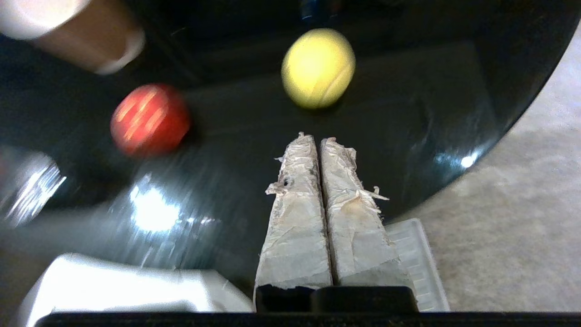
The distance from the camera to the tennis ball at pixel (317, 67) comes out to 27.2 centimeters.
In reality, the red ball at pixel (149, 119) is 9.7 centimeters wide.
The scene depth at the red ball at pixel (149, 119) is 28.4 centimeters.
